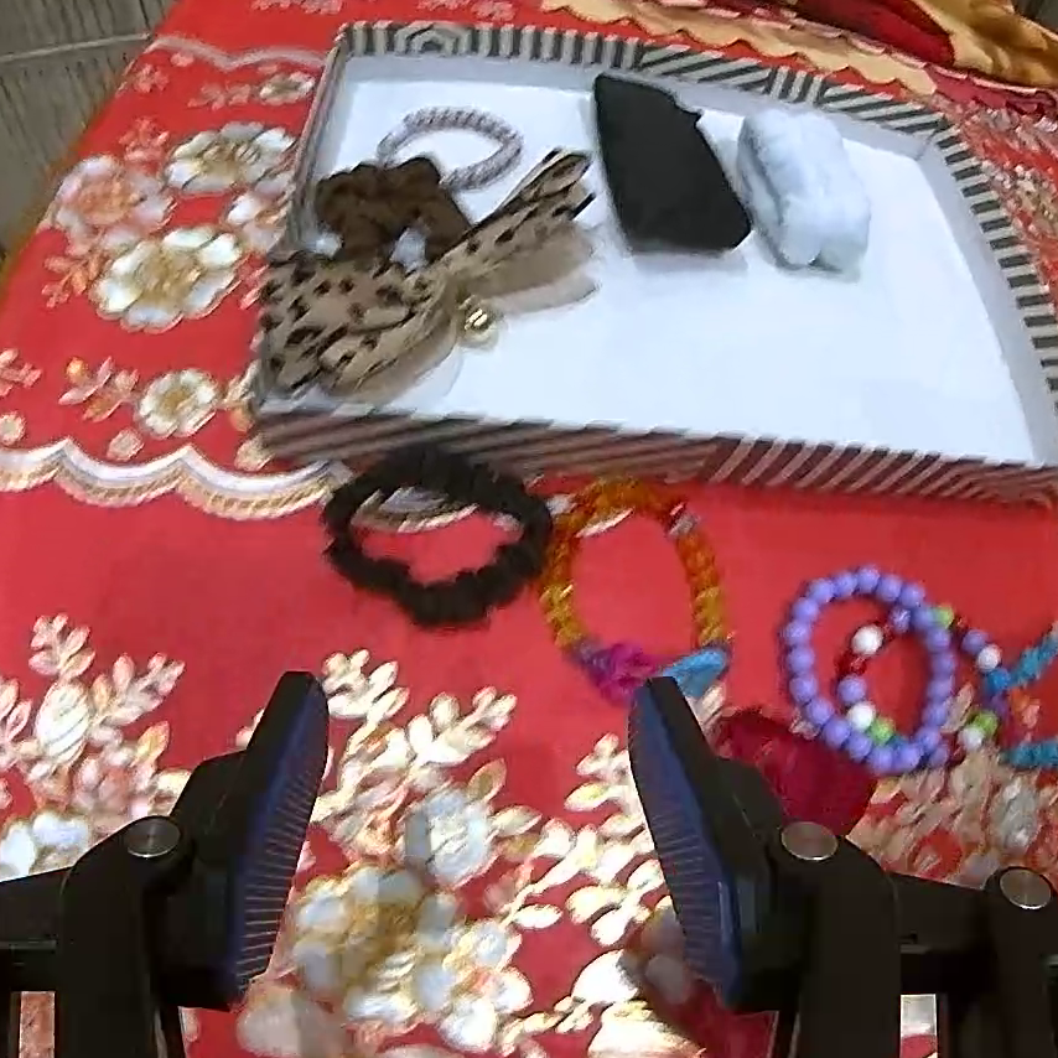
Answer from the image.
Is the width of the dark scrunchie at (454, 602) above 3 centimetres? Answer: yep
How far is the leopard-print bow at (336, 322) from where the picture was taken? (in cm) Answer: 23.8 centimetres
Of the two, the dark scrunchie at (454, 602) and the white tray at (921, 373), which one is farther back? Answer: the white tray
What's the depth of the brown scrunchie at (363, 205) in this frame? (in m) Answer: 0.281 metres
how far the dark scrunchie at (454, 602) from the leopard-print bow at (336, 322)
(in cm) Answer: 9.6 centimetres
